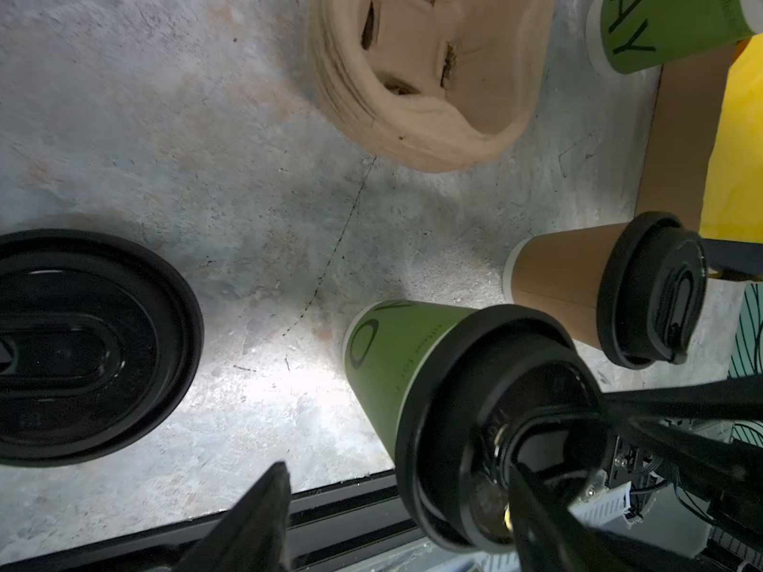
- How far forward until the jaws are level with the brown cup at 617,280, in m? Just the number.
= 0.091
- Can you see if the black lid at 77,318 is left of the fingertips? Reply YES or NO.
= YES
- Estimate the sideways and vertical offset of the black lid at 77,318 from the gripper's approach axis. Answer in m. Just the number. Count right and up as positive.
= (-0.119, 0.027)
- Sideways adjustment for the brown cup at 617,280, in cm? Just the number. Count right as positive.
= 11.7
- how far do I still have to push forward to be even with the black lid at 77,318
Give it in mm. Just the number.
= 43
